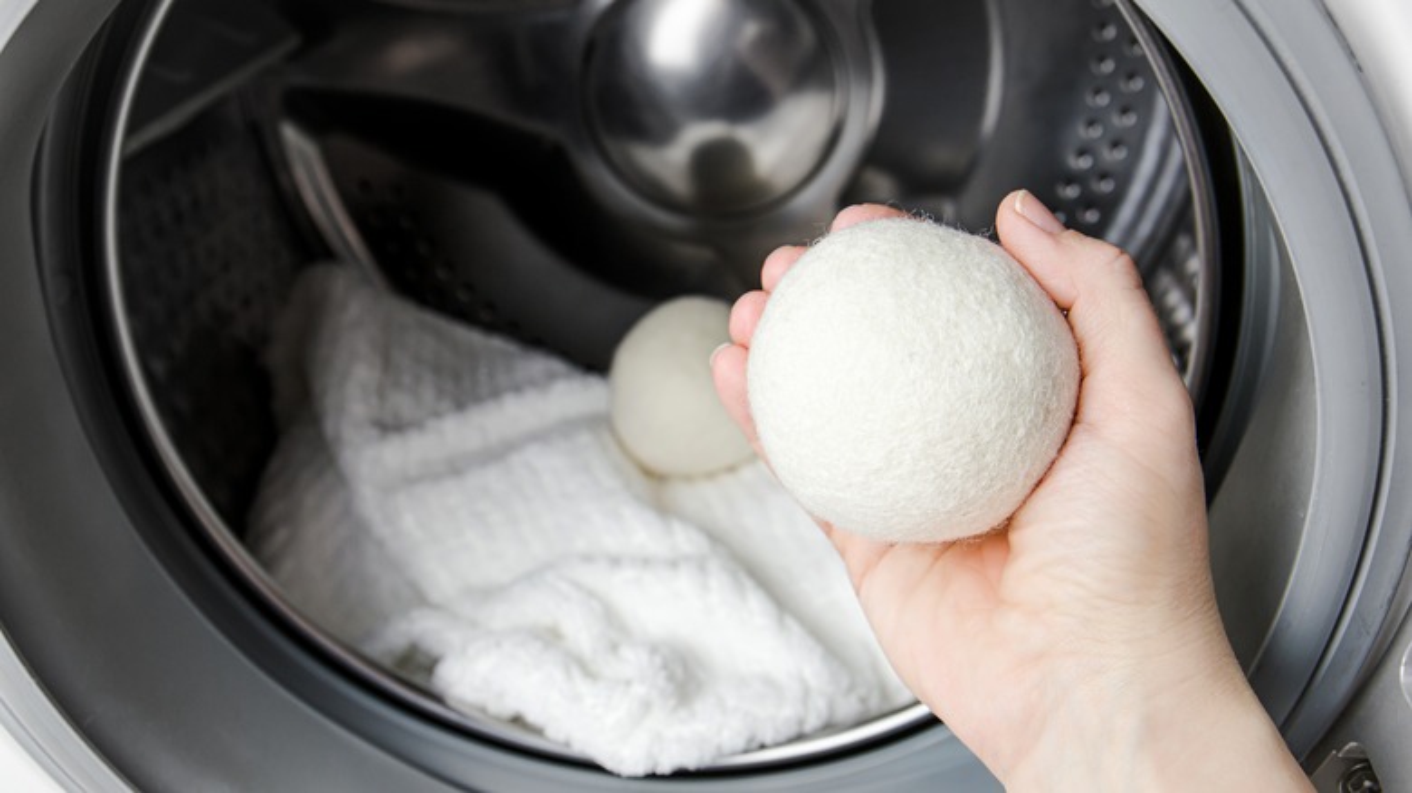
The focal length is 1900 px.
How wide is the white wool dryer ball near (911, 382) from the gripper's point of view, in centimeters? Format: JSON -> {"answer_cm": 7.6}
Guess how far the white towel is from the lens. In centimeters, please. Format: JSON -> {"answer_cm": 62.7}
What distance is the white wool dryer ball near (911, 382) from the camera at, in centimeters? Format: JSON -> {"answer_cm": 44.4}
